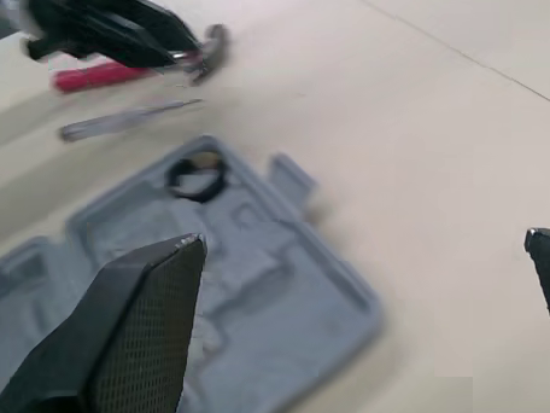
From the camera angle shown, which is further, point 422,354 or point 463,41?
point 463,41

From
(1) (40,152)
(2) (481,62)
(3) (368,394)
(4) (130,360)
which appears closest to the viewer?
(4) (130,360)

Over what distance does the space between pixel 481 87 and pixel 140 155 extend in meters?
0.27

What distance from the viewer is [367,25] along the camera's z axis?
1.435ft

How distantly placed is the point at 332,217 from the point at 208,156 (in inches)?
4.20

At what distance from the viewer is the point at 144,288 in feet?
0.24

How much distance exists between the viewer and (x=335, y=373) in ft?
0.71

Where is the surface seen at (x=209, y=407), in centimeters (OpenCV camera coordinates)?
(-2.9, 9.1, 21.8)

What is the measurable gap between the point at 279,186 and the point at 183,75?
0.21m

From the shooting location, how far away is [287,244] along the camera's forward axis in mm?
267

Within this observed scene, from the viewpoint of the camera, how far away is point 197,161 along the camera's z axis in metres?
0.34

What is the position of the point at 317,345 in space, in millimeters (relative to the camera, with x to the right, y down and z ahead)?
(20, 65, 222)

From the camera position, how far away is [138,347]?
0.07 m

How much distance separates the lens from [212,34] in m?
0.47

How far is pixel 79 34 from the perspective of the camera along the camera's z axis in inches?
12.95

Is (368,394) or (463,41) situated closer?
(368,394)

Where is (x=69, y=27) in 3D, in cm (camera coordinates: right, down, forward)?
(-13.6, -12.0, 32.7)

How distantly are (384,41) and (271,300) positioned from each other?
0.896 ft

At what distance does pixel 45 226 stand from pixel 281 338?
0.720 ft

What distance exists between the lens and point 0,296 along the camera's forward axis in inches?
12.29

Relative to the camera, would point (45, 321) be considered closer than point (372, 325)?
No

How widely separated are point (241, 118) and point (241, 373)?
22.0 centimetres

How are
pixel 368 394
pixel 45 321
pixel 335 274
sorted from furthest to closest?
pixel 45 321 > pixel 335 274 > pixel 368 394
